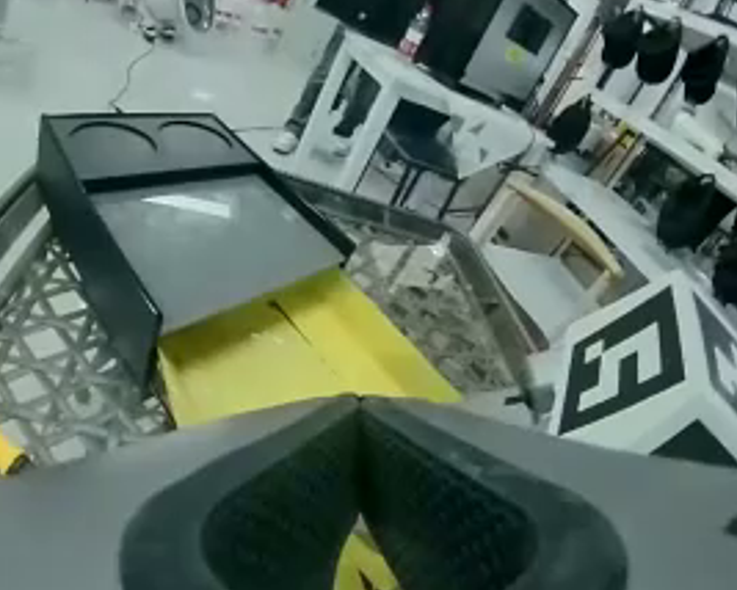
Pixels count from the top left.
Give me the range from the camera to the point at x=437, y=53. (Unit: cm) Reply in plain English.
The point at x=437, y=53 sits 128.3 cm from the camera.
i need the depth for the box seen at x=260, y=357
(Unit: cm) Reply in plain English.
The range from the camera to the box seen at x=260, y=357 is 33.6 cm.
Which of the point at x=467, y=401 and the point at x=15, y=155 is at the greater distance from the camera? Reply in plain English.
Looking at the point at x=467, y=401 and the point at x=15, y=155, the one further back is the point at x=15, y=155.
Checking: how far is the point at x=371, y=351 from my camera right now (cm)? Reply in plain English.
The depth of the point at x=371, y=351 is 39.7 cm.
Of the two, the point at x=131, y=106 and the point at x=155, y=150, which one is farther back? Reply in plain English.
Of the point at x=131, y=106 and the point at x=155, y=150, the one with the larger depth is the point at x=131, y=106.
